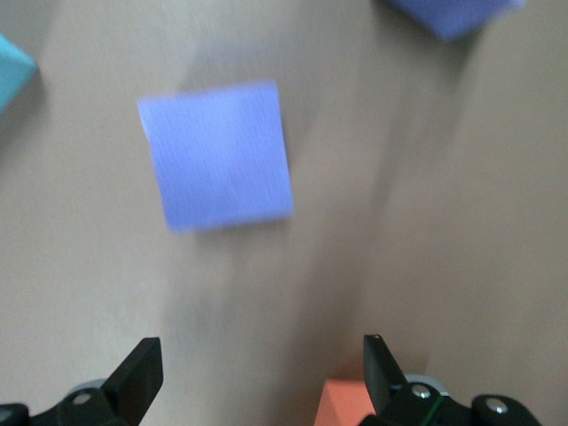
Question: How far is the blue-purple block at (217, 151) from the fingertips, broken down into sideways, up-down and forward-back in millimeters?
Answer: left: 18 millimetres; up: 88 millimetres; back: 7 millimetres

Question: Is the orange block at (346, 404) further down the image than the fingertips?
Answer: yep

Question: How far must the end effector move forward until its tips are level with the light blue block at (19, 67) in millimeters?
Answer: about 25 millimetres

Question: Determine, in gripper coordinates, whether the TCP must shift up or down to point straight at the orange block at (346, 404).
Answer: down

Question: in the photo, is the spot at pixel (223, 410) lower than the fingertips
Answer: yep

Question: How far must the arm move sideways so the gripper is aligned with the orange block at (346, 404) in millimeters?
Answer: right: 55 millimetres

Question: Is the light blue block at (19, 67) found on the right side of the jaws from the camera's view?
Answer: nope

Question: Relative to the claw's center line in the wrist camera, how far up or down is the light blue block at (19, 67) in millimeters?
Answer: up: 132 millimetres

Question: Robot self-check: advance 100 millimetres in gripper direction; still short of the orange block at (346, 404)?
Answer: nope

